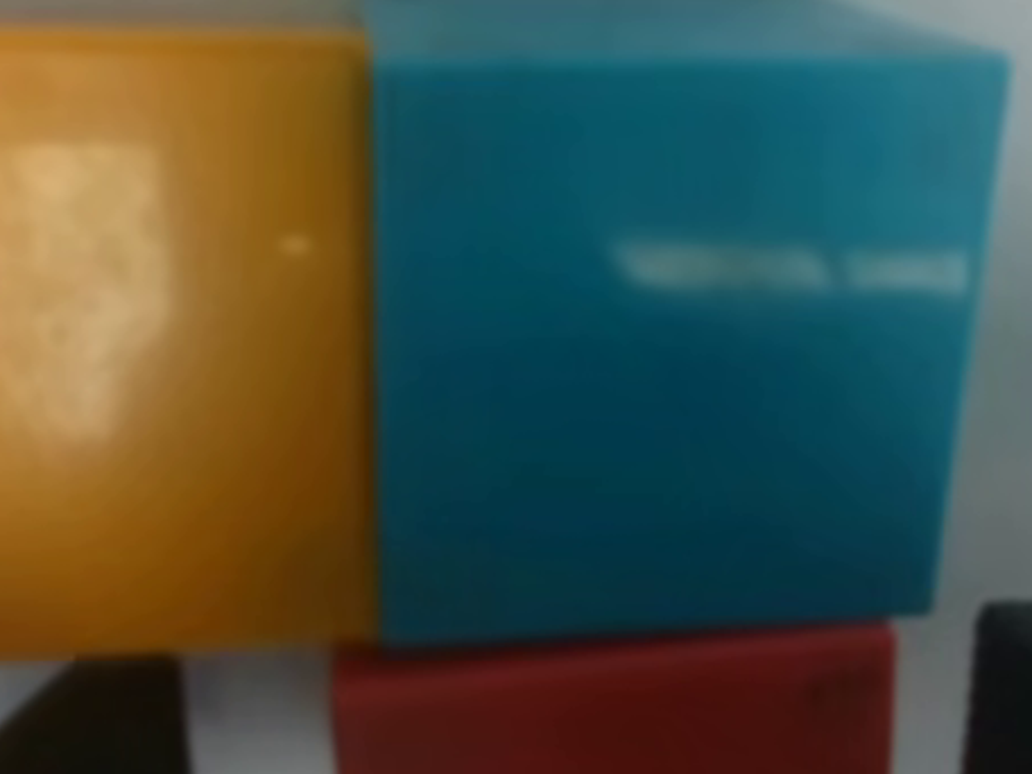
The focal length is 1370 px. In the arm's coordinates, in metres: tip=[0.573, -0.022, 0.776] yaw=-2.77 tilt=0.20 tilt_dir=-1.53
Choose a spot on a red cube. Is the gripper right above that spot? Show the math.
Red cube: pixel (609, 754)
Spot straight below the gripper: (542, 680)
Error right in the picture ≈ 0.002 m
Error up in the picture ≈ 0.003 m
Picture right, in the arm's axes = (cos(yaw), sin(yaw)) = (cos(-2.77), sin(-2.77)) = (-0.932, -0.363)
Picture up, in the arm's axes = (-sin(yaw), cos(yaw)) = (0.363, -0.932)
Move = error right × picture right + error up × picture up = 0.002 × (-0.932, -0.363) + 0.003 × (0.363, -0.932) = (-0.001, -0.004) m
Goal = tip + move = (0.573, -0.022) + (-0.001, -0.004) = (0.572, -0.026) m
Length of the move = √((-0.001)² + (-0.004)²) = 0.004 m
Lined up (within 0.02 m)? 0.004 < 0.02, so yes
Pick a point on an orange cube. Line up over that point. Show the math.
Orange cube: pixel (55, 336)
Spot straight below the gripper: (542, 680)
Error right in the picture ≈ -0.035 m
Error up in the picture ≈ 0.035 m
Picture right, in the arm's axes = (cos(yaw), sin(yaw)) = (cos(-2.77), sin(-2.77)) = (-0.932, -0.363)
Picture up, in the arm's axes = (-sin(yaw), cos(yaw)) = (0.363, -0.932)
Move = error right × picture right + error up × picture up = -0.035 × (-0.932, -0.363) + 0.035 × (0.363, -0.932) = (0.045, -0.020) m
Goal = tip + move = (0.573, -0.022) + (0.045, -0.020) = (0.618, -0.042) m
Length of the move = √(0.045² + (-0.020)²) = 0.049 m
Already lined up (within 0.02 m)? 0.049 ≥ 0.02, so no
